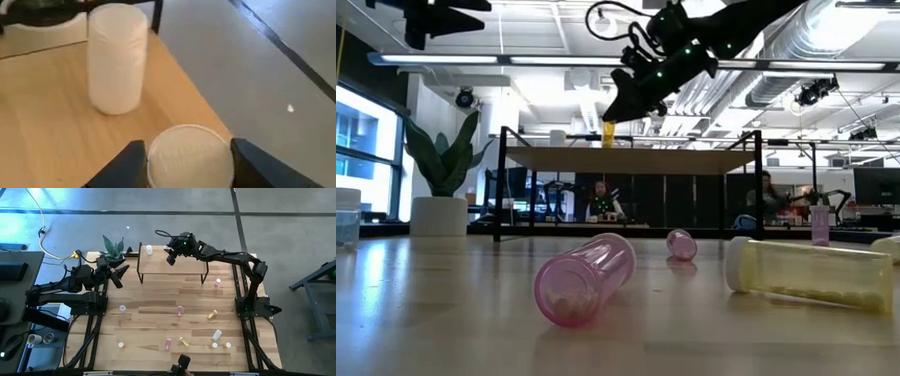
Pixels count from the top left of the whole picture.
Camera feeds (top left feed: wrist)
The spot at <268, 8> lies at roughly 223.7 cm from the camera.
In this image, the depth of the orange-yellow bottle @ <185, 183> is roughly 9.4 cm.
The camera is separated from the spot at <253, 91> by 169.2 cm.
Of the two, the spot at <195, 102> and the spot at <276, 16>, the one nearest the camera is the spot at <195, 102>.
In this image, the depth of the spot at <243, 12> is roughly 215.3 cm.
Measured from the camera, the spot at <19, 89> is 21.8 cm away.
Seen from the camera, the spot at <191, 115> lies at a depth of 22.6 cm.
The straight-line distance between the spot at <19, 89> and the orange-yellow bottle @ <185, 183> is 16.0 cm.
